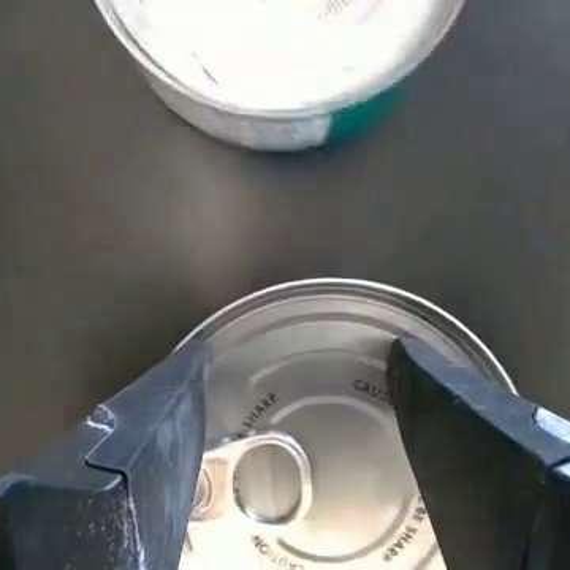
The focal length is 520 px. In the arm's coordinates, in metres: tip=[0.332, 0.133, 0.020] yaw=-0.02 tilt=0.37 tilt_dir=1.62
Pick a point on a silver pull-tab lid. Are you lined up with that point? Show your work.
Silver pull-tab lid: at (314, 452)
Spot straight below the gripper: (310, 368)
Gap right in the picture ≈ 0.000 m
Gap up in the picture ≈ -0.019 m
Picture right, in the arm's axes = (cos(yaw), sin(yaw)) = (cos(-0.02), sin(-0.02)) = (1.000, -0.020)
Picture up, in the arm's axes = (-sin(yaw), cos(yaw)) = (0.020, 1.000)
Move = gap right * picture right + gap up * picture up = 0.000 * (1.000, -0.020) + (-0.019) * (0.020, 1.000) = (0.000, -0.019) m
New position = tip + move = (0.332, 0.133) + (0.000, -0.019) = (0.332, 0.114) m
Length of the move = sqrt(0.000^2 + (-0.019)^2) = 0.019 m
Lined up (within 0.02 m)? 0.019 < 0.02, so yes
